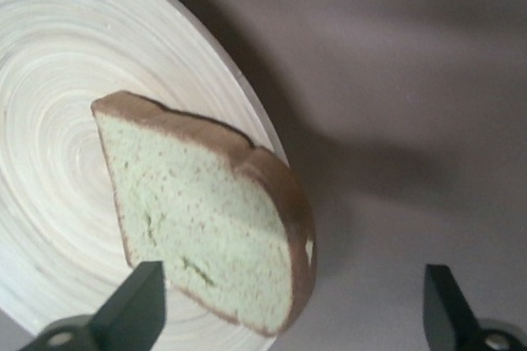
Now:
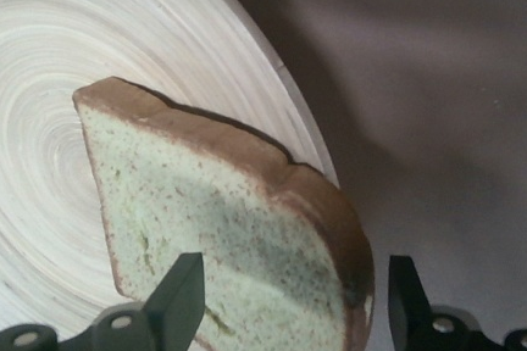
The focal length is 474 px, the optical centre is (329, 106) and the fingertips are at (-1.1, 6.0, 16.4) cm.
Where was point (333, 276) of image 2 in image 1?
[279, 224]
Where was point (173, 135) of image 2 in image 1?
[166, 130]
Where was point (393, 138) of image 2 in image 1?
[335, 128]
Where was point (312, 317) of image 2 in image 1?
[269, 260]
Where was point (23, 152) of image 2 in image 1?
[51, 156]
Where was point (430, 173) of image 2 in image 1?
[364, 155]
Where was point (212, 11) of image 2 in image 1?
[190, 38]
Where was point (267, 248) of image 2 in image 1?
[235, 209]
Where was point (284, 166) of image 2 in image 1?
[246, 148]
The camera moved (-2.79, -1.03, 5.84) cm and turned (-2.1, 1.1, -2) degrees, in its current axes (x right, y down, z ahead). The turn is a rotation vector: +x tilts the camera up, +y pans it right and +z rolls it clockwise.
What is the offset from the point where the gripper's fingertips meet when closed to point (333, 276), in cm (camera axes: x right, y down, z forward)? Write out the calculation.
Same point in image 1: (279, 224)
Lens distortion: small
With the camera's turn undone = (279, 224) rotated by (2.1, -1.1, 2) degrees = (266, 204)
Disparity in y = 204 - 276 = -72 px
Pixels from centre = 204 - 106 = 98 px
Depth = (focal length * move down - pixels from centre * move ahead) / disparity = (474 * (-1.03) - 98 * 5.84) / (-72) = (-488.22 - 572.32) / (-72) = -1060.54 / (-72) = 14.7 cm
Right of the camera = (x - centre x) * depth / focal length = (333 - 329) * 14.7 / 474 = 0.1 cm
Down from the camera = (y - centre y) * depth / focal length = (276 - 106) * 14.7 / 474 = 5.3 cm
Offset = (right, down, depth) - fingertips = (0.1, 5.3, 14.7) - (-1.1, 6.0, 16.4) = (1.2, -0.7, -1.7) cm
If I closed now, would that point be between the fingertips? yes
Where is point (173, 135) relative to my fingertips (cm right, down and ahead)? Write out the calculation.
Same point in image 1: (166, 130)
Lens distortion: small
With the camera's turn undone = (166, 130) rotated by (2.1, -1.1, 2) degrees = (155, 107)
Disparity in y = 107 - 135 = -28 px
Pixels from centre = 107 - 106 = 1 px
Depth = (focal length * move down - pixels from centre * move ahead) / disparity = (474 * (-1.03) - 1 * 5.84) / (-28) = (-488.22 - 5.84) / (-28) = -494.06 / (-28) = 17.6 cm
Right of the camera = (x - centre x) * depth / focal length = (173 - 329) * 17.6 / 474 = -5.8 cm
Down from the camera = (y - centre y) * depth / focal length = (135 - 106) * 17.6 / 474 = 1.1 cm
Offset = (right, down, depth) - fingertips = (-5.8, 1.1, 17.6) - (-1.1, 6.0, 16.4) = (-4.7, -4.9, 1.2) cm
If I closed now, would that point be between the fingertips? no
